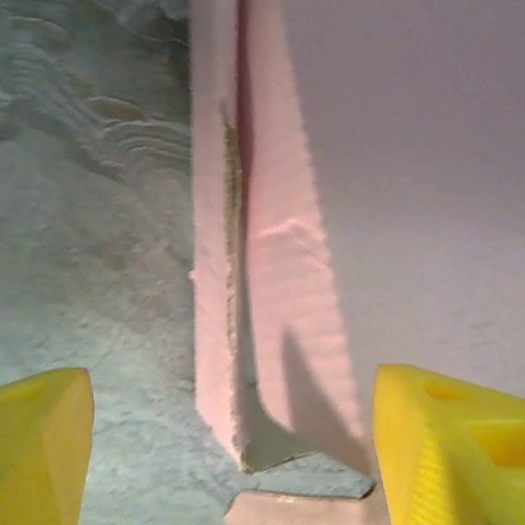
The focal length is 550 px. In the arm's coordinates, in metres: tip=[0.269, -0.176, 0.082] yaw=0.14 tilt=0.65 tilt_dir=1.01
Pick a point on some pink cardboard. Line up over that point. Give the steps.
Pink cardboard: pixel (453, 82)
Spot straight below the gripper: (125, 324)
Gap right in the image ~ 0.074 m
Gap up in the image ~ 0.065 m
Image right, in the arm's axes = (cos(yaw), sin(yaw)) = (cos(0.14), sin(0.14)) = (0.990, 0.140)
Image up, in the arm's axes = (-sin(yaw), cos(yaw)) = (-0.140, 0.990)
Move = gap right * image right + gap up * image up = 0.074 * (0.990, 0.140) + 0.065 * (-0.140, 0.990) = (0.064, 0.075) m
Goal = tip + move = (0.269, -0.176) + (0.064, 0.075) = (0.333, -0.101) m
Length of the move = sqrt(0.064**2 + 0.075**2) = 0.099 m
Lined up before the move (within 0.02 m)? 0.099 >= 0.02, so no
